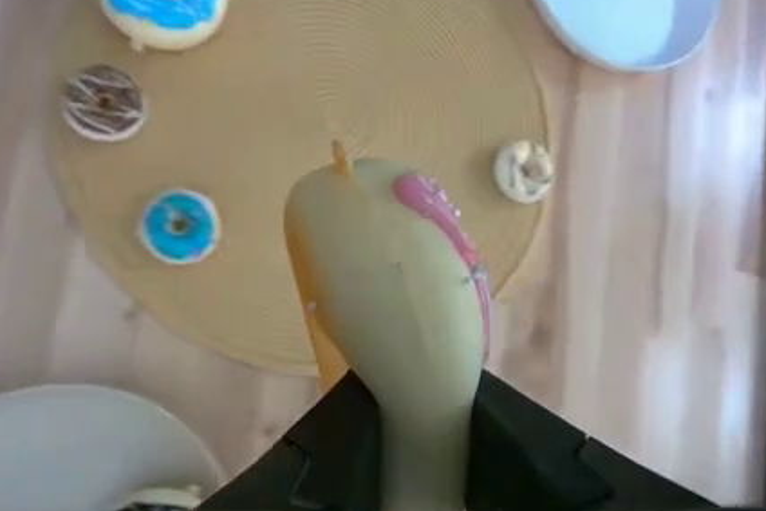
In the wrist camera view, aligning the jaws with the chocolate donut at 107,109 takes a move of 17.9 centimetres left and 3.6 centimetres up.
